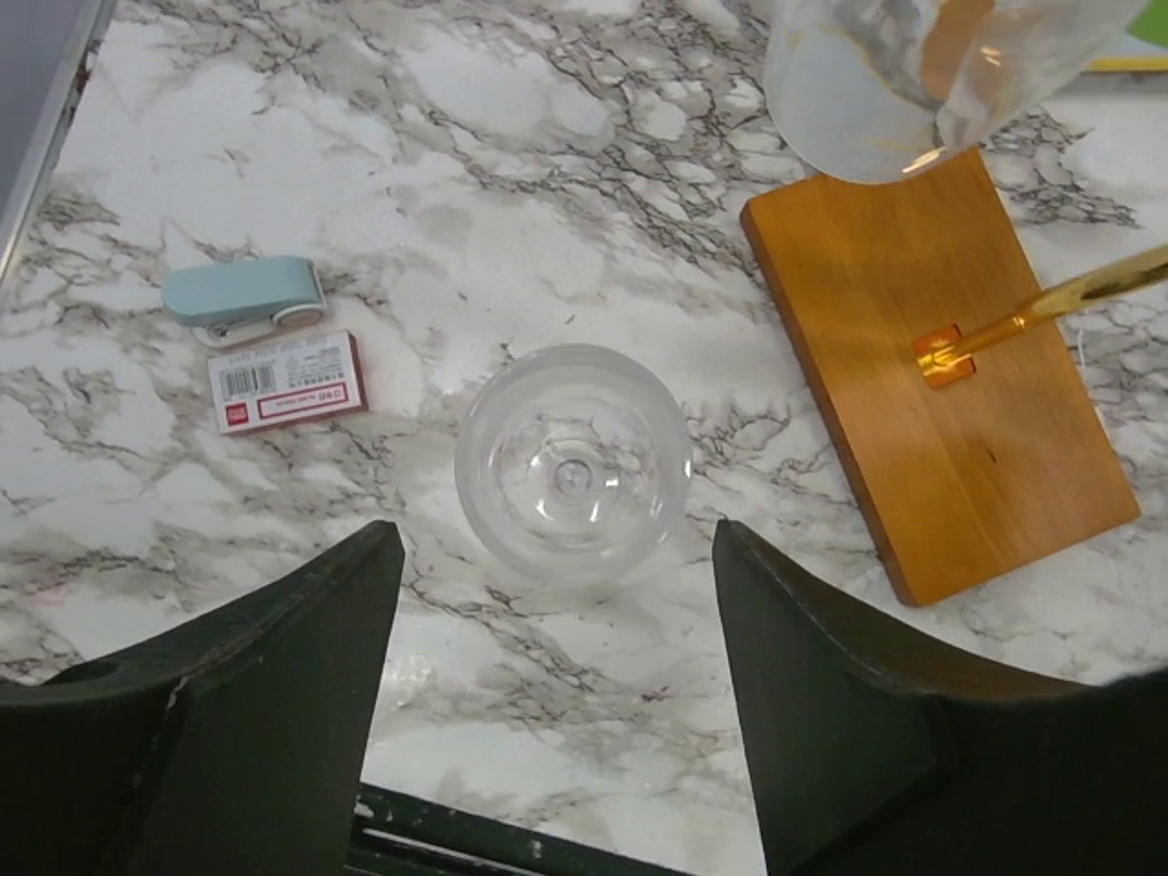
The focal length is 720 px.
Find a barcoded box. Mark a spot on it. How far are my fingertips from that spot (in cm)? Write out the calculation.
Where the fingertips would meet: at (557, 537), depth: about 14.9 cm
Barcoded box: at (294, 382), depth: about 33.7 cm
Forward = object depth - fingertip depth = 33.7 - 14.9 = 18.8 cm
Right of the fingertips: about -13.3 cm
Down from the fingertips: about -4.9 cm
Total distance = sqrt(forward^2 + right^2 + down^2) = sqrt(18.8^2 + (-13.3)^2 + (-4.9)^2) = 23.5 cm
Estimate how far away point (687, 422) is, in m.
0.356
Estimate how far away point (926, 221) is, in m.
0.349
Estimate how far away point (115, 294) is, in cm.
35.4
